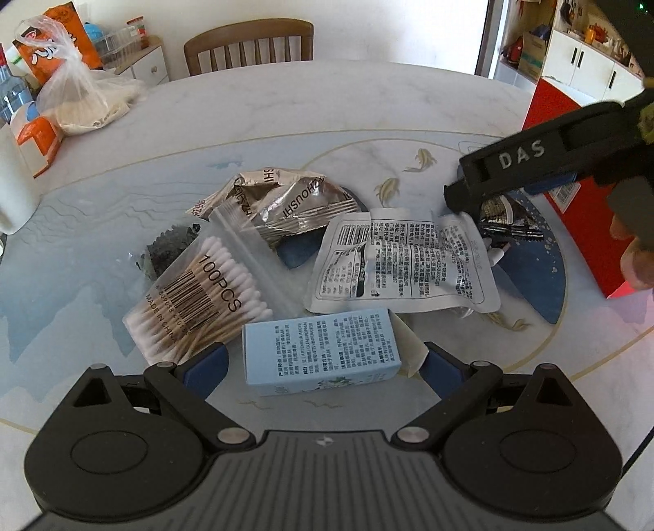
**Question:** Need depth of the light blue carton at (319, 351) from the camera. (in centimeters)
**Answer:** It's about 13.4 centimeters away.

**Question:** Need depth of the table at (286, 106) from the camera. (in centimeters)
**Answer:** It's about 34.2 centimeters away.

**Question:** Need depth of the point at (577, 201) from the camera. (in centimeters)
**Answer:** It's about 20.9 centimeters away.

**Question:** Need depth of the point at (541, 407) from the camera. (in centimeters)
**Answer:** It's about 6.1 centimeters away.

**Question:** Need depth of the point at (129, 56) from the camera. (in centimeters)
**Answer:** It's about 66.1 centimeters away.

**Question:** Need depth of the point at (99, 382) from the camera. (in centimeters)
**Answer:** It's about 7.4 centimeters away.

